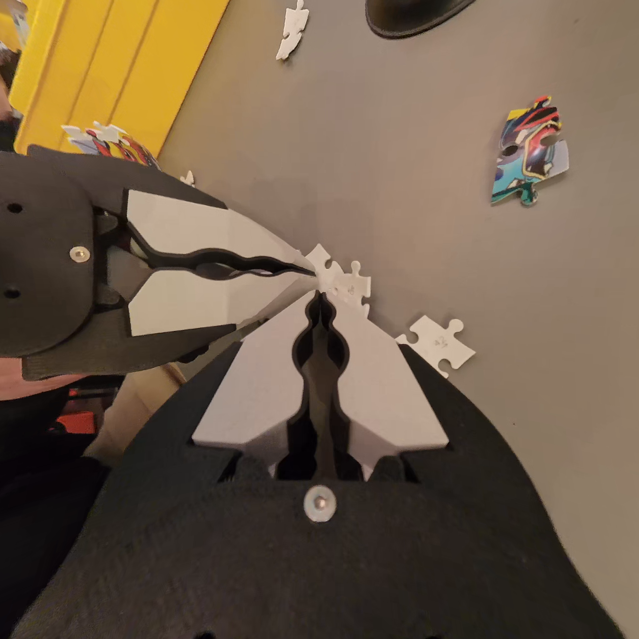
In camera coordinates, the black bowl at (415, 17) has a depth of 15 cm.
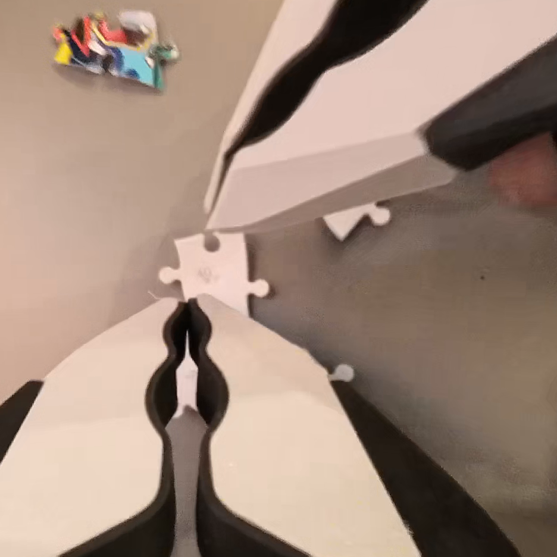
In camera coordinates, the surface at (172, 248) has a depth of 17 cm.
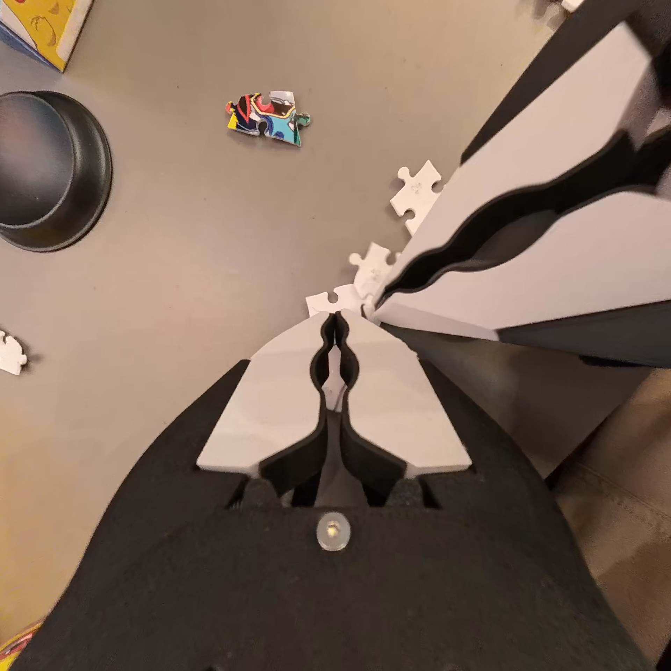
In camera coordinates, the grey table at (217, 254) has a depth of 16 cm.
